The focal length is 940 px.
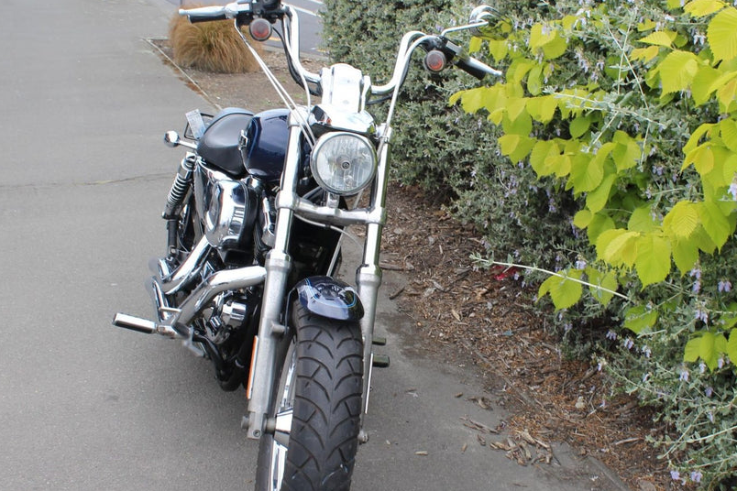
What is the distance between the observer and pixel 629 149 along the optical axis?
10.6ft

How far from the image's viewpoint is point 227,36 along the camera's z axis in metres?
10.8

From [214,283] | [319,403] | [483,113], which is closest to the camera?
[319,403]

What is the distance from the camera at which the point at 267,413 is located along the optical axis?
2.92 m

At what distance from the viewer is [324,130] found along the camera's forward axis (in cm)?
297

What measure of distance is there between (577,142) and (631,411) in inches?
45.2

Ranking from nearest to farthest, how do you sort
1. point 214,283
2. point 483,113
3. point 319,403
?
point 319,403
point 214,283
point 483,113

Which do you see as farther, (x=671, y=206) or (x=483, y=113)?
(x=483, y=113)

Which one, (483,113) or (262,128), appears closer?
(262,128)

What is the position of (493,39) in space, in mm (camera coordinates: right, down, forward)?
(579, -952, 4356)

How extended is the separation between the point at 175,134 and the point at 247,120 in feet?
2.21

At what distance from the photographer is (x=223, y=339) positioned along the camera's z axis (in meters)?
3.52

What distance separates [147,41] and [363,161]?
1068 centimetres

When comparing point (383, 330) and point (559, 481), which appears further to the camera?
point (383, 330)

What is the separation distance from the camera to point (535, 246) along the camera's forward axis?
4494mm

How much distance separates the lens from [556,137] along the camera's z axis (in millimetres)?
3893

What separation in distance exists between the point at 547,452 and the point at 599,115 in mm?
1328

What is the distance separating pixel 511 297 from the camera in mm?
4878

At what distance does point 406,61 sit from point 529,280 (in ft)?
4.85

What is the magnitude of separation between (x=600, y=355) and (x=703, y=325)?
0.89 metres

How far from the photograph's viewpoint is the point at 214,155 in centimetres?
388

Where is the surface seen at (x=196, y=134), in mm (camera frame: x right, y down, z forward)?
(-788, -511, 4386)

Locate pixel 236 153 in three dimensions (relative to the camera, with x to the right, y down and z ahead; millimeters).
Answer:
(-526, -369, 3817)
